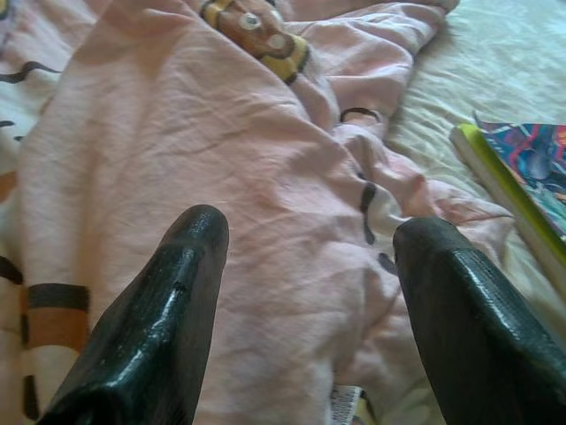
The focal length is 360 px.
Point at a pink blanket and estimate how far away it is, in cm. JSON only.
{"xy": [189, 102], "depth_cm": 18.4}
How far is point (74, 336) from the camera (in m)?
0.151
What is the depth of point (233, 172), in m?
0.171
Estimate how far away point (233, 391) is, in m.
0.132
